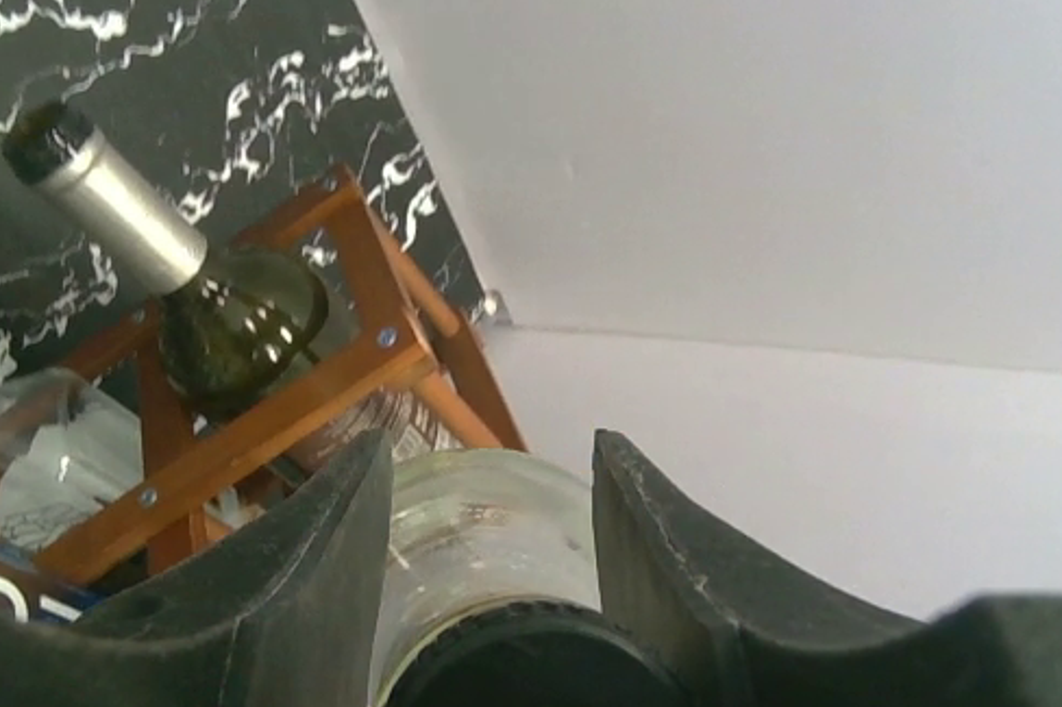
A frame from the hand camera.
### Looking at the black cap located at [46, 140], how wide is it? Answer in m. Roughly is fine.
about 0.03 metres

### What distance separates the black cap located at [46, 140] from the camera? Answer in m. Roughly is fine.
about 0.26 metres

### what is distance between the black cap located at [46, 140] and the green wine bottle located at [249, 320]
Answer in m. Roughly is fine.
about 0.09 metres

### The green wine bottle located at [249, 320] is how far from the camera? Answer in m. Roughly is fine.
about 0.32 metres

